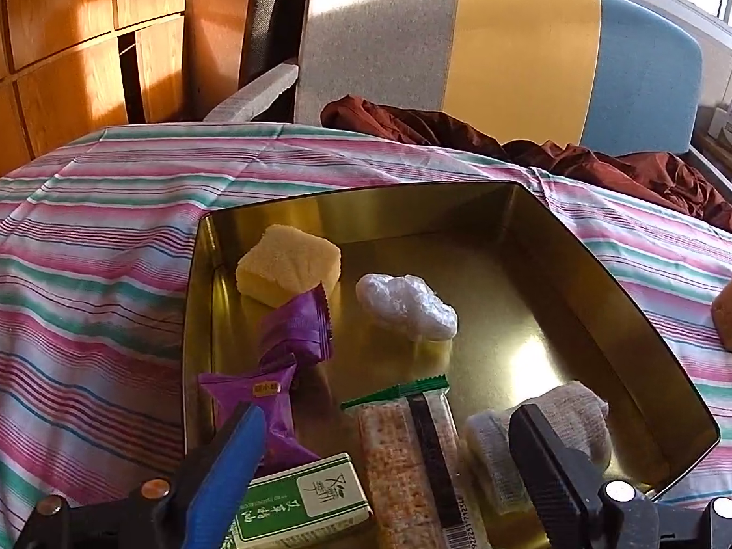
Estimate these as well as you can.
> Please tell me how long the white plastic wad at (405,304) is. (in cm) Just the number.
7.1
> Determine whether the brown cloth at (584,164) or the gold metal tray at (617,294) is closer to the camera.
gold metal tray
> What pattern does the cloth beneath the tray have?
Multicoloured stripes
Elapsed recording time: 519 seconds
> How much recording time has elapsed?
The elapsed recording time is 519 seconds.
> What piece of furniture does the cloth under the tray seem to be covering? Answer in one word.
Table
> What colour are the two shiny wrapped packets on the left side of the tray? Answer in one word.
Purple
